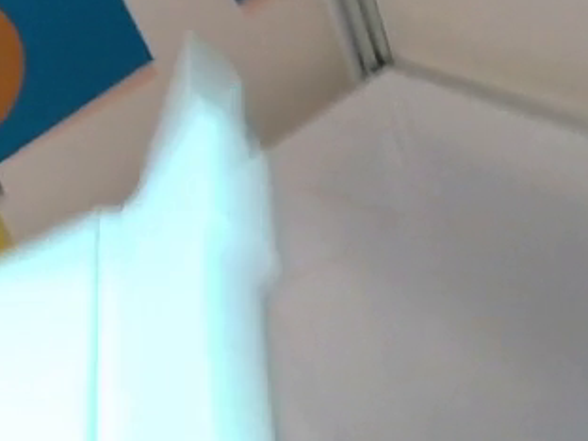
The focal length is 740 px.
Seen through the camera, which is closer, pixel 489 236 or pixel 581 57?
pixel 489 236

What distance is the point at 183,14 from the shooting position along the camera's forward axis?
770 mm

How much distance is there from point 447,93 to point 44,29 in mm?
398

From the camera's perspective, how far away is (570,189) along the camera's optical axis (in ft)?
1.98

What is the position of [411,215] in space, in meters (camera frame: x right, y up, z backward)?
(0.097, 0.003, -0.643)

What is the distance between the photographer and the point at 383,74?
2.770ft

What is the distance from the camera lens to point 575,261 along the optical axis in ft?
1.79

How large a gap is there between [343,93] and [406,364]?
1.515ft

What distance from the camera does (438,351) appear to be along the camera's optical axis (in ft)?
1.72

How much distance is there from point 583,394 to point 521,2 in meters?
0.36

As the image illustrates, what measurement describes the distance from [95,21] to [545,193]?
44.0 centimetres

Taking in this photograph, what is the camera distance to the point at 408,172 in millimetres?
692

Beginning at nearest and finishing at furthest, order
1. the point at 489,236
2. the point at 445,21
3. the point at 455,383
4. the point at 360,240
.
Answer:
1. the point at 455,383
2. the point at 489,236
3. the point at 360,240
4. the point at 445,21

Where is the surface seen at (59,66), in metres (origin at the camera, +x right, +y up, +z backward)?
(-0.231, 0.151, -0.715)

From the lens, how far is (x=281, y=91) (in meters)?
0.87

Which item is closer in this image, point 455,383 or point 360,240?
point 455,383

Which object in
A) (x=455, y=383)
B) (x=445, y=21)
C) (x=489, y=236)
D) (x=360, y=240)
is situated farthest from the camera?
(x=445, y=21)

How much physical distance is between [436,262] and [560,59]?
22.2 cm

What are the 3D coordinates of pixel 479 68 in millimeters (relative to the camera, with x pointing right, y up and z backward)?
(179, 148, -770)

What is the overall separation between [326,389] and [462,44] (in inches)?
15.94

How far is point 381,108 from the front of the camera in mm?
790

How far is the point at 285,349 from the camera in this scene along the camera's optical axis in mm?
571
